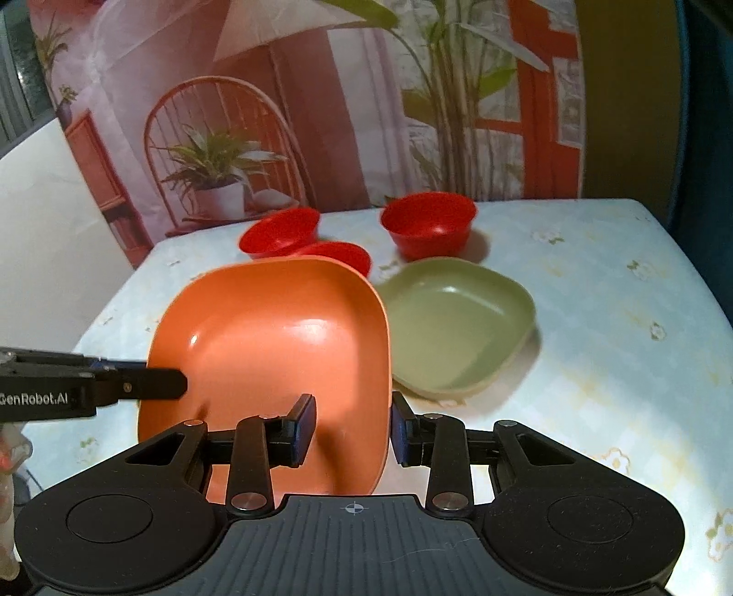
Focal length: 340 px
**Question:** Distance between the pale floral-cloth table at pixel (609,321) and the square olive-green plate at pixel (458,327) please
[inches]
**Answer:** Around 6.3 inches.

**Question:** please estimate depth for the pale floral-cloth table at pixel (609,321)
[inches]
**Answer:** Close to 10.7 inches.

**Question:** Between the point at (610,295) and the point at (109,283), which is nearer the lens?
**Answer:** I'd say the point at (610,295).

